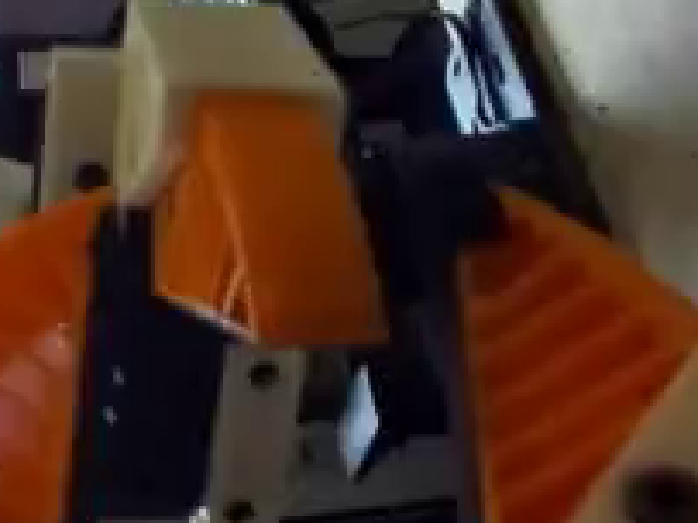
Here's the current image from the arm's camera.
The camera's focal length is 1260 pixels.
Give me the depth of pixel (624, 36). 41.5 cm.
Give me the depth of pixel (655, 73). 39.7 cm.
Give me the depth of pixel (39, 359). 13.1 cm.
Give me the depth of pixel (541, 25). 47.7 cm.
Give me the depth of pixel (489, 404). 13.1 cm.
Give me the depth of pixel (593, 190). 44.9 cm.
